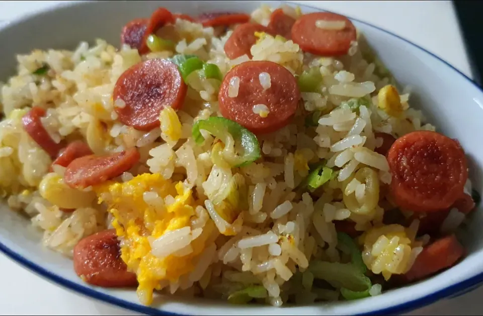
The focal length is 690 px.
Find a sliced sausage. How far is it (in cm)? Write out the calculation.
Location: (426, 171)
Endpoints: (419, 131), (433, 210)
Span in pixels = √((433 - 419)² + (210 - 131)²) = 80 px
Actual span ≈ 2.1 cm
Depth = focal length × actual span / span in pixels = 690 × 2.1 / 80 = 18.1 cm
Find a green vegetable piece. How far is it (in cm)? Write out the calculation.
Location: (235, 133)
Endpoints: (197, 121), (260, 154)
Span in pixels = √((260 - 197)² + (154 - 121)²) = 71 px
Actual span ≈ 1.8 cm
Depth = focal length × actual span / span in pixels = 690 × 1.8 / 71 = 17.5 cm
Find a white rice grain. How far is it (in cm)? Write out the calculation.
Location: (258, 240)
Endpoints: (237, 244), (277, 236)
Span in pixels = √((277 - 237)² + (244 - 236)²) = 41 px
Actual span ≈ 1.0 cm
Depth = focal length × actual span / span in pixels = 690 × 1.0 / 41 = 16.8 cm
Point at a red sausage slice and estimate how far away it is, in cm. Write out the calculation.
Location: (257, 95)
Endpoints: (219, 95), (299, 98)
Span in pixels = √((299 - 219)² + (98 - 95)²) = 80 px
Actual span ≈ 2.1 cm
Depth = focal length × actual span / span in pixels = 690 × 2.1 / 80 = 18.1 cm
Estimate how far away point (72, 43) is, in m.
0.239
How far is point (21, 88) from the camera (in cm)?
21.2
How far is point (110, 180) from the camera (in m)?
0.182
